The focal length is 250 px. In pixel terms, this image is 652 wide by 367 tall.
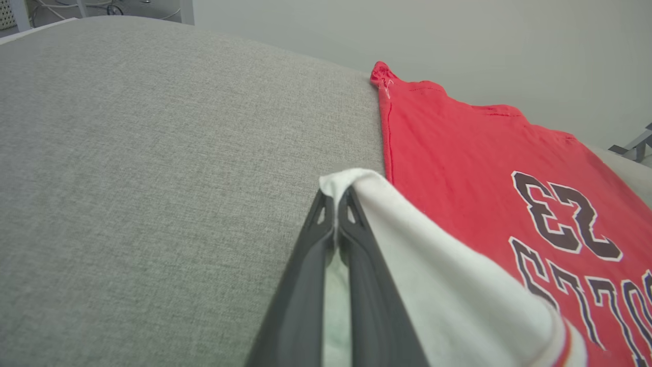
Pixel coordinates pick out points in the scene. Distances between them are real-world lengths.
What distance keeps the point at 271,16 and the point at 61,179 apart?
0.51m

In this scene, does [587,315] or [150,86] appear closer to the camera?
[587,315]

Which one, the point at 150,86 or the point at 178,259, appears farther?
the point at 150,86

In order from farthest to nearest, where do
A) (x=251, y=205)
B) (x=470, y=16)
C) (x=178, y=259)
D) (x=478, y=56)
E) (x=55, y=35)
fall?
(x=478, y=56)
(x=470, y=16)
(x=55, y=35)
(x=251, y=205)
(x=178, y=259)

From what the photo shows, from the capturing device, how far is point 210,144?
17.0cm

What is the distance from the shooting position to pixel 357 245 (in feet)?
0.25

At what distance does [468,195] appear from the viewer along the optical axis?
197 mm

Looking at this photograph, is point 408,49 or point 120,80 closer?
point 120,80

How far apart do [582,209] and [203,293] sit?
32.7 cm

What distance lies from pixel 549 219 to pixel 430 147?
0.380 ft

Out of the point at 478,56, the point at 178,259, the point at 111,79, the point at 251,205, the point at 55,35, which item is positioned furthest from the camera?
the point at 478,56

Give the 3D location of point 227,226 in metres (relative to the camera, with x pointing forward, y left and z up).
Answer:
(0.136, 0.053, -0.028)

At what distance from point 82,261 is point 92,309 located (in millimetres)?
24

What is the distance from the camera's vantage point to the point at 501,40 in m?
0.50

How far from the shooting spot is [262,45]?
309 millimetres

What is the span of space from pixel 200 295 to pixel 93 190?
0.280ft

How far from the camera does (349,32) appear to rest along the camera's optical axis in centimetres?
52.1

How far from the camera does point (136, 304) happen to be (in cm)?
10.5

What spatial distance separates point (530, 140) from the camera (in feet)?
1.01

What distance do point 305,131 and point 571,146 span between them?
40.6 centimetres

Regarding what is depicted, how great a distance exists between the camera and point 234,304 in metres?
0.11

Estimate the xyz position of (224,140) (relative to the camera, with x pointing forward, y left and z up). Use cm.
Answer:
(17.5, 7.1, 2.5)

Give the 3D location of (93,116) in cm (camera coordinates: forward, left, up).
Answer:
(16.4, 15.8, 4.0)
